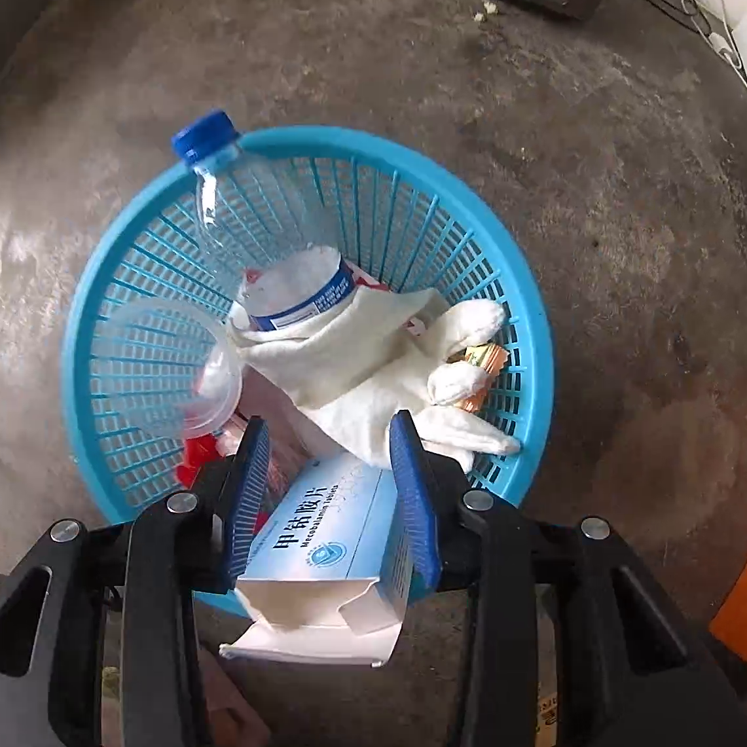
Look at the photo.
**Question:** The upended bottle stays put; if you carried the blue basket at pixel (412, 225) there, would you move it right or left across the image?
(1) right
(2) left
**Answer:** 2

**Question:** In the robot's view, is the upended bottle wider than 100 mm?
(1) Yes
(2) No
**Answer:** 2

